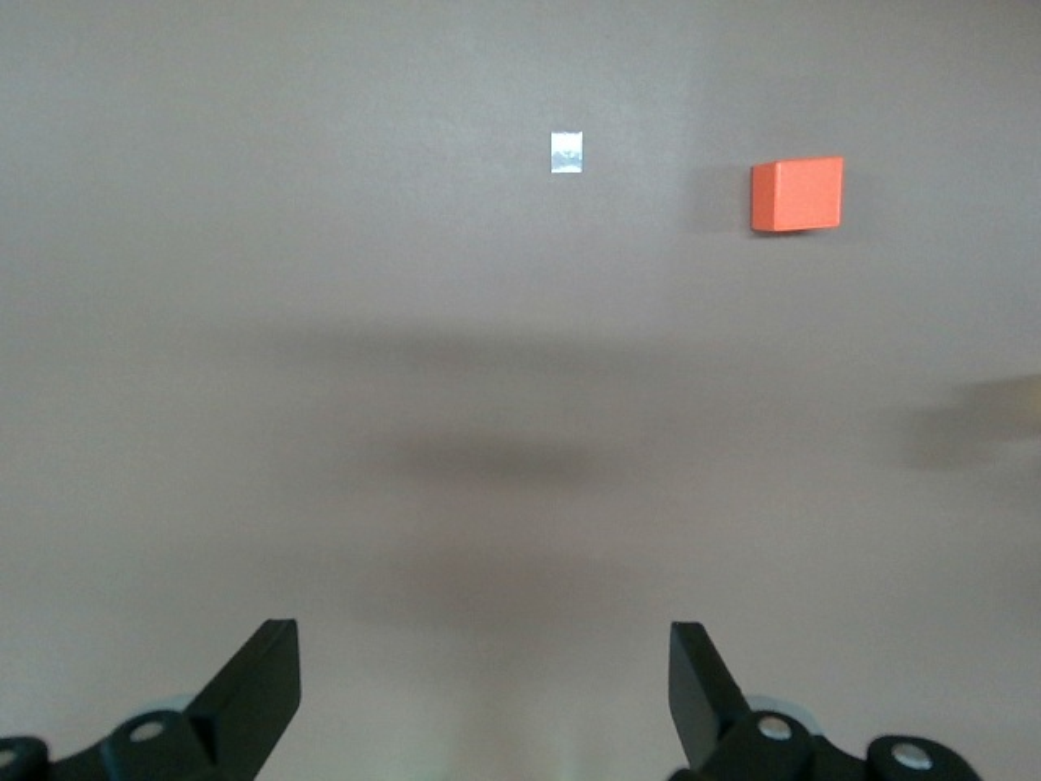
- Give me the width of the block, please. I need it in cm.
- 6.3 centimetres.
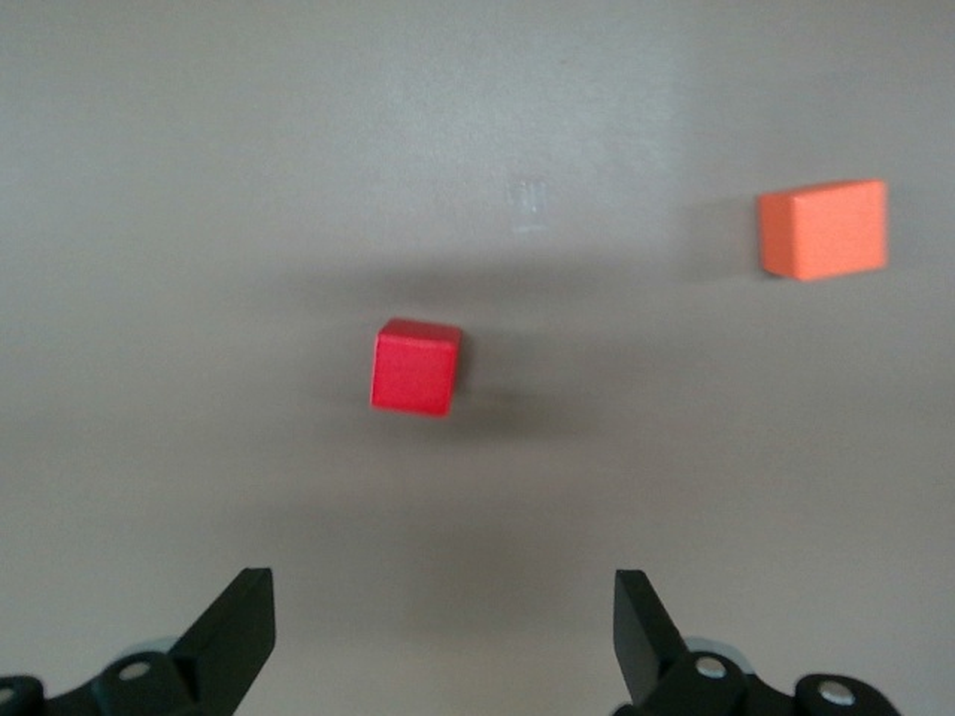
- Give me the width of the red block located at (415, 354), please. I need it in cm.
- 5.0 centimetres.
